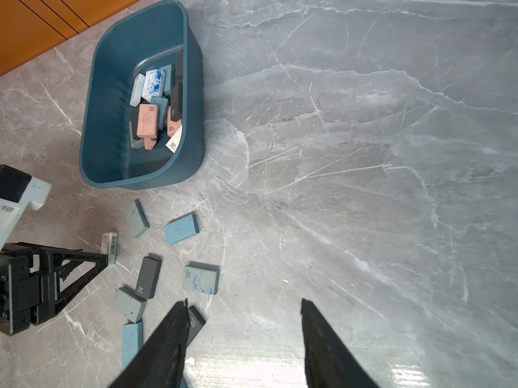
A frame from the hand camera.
Prompt: If I pad the canvas so the white sleeved eraser at 139,81 ends up centred, which side needs the extra padding, left or right?
[A] left
[B] right
Response: A

Prompt: If the image gets a direction arrow showing which way the gripper must move to reach the pink eraser at 148,111, does it point right or left?
[A] left
[B] right
Response: A

